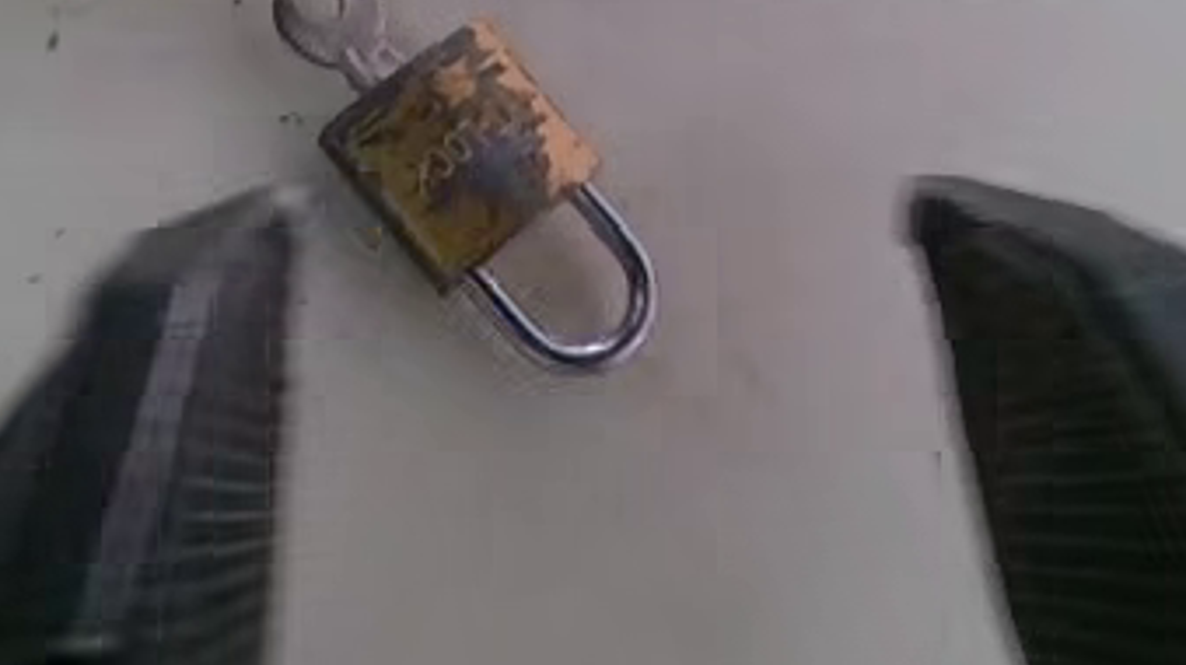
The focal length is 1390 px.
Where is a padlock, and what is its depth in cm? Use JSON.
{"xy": [449, 138], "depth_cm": 14.9}
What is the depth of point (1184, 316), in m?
0.072
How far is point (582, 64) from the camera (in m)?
0.166
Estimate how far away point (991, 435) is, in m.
0.086
